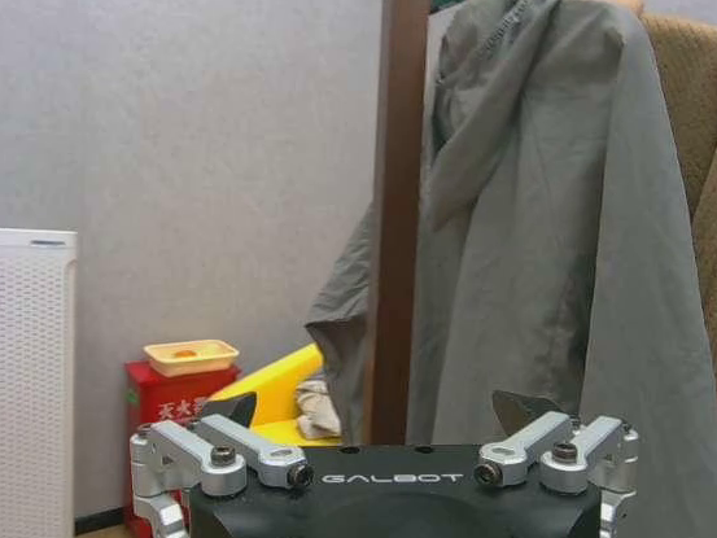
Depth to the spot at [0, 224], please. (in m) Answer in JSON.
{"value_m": 1.51}
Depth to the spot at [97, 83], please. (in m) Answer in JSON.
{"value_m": 1.66}
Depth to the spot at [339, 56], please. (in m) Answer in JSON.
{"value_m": 2.23}
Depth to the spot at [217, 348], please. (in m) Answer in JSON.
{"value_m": 1.89}
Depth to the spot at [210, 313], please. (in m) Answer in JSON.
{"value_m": 1.96}
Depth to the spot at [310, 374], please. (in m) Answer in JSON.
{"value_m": 1.84}
